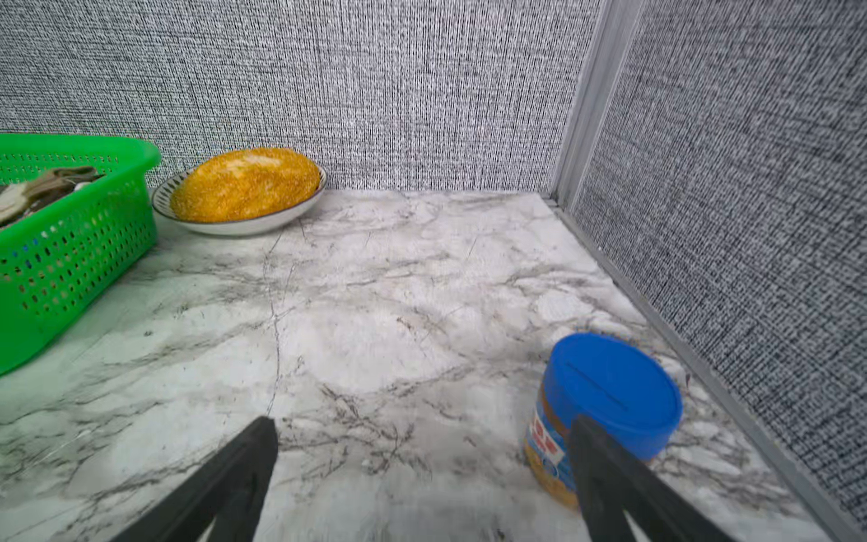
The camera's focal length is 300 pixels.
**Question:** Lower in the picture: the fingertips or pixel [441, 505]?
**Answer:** In the picture, pixel [441, 505] appears lower than the fingertips.

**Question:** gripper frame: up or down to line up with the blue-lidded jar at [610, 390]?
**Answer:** The gripper should go down.

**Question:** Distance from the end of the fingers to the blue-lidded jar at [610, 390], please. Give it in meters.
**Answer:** The gap is 0.110 m.

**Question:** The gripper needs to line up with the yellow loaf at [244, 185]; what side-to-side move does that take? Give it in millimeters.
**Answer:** 206 mm left or so.

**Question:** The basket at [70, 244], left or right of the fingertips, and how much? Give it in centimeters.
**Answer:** Best guess: 28.5 cm left.

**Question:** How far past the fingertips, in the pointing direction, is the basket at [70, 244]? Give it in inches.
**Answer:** Around 6.3 in forward.

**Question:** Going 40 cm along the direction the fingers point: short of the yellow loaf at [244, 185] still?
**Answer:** No.

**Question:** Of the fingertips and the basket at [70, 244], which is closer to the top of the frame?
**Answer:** The basket at [70, 244] is closer to the top edge than the fingertips.

